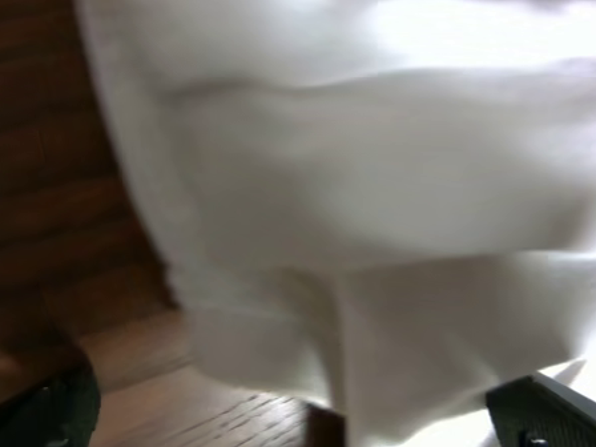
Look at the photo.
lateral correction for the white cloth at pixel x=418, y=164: right
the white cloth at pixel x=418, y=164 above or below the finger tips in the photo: above
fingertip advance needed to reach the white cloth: 3 cm
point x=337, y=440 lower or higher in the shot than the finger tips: lower
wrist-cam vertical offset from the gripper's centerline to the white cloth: up: 4 cm
